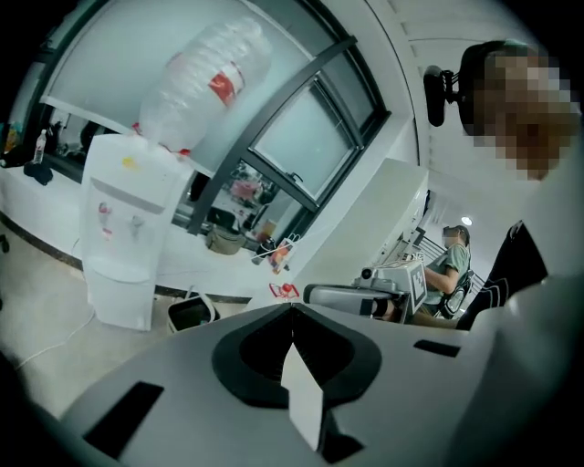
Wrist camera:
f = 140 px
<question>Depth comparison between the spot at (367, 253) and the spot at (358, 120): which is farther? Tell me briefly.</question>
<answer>The spot at (358, 120) is further.</answer>
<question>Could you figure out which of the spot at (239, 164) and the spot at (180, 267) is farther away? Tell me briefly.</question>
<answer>It would be the spot at (239, 164).</answer>
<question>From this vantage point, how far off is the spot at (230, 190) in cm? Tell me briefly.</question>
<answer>The camera is 100.4cm from the spot at (230, 190).</answer>
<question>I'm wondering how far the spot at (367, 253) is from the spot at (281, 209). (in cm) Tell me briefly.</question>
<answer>~90.3cm</answer>
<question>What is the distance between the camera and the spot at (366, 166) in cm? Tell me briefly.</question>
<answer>Approximately 113.1cm.</answer>
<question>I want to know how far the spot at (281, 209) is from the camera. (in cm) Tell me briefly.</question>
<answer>The camera is 140.5cm from the spot at (281, 209).</answer>
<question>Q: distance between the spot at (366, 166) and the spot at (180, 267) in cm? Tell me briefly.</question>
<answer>Roughly 167.2cm.</answer>
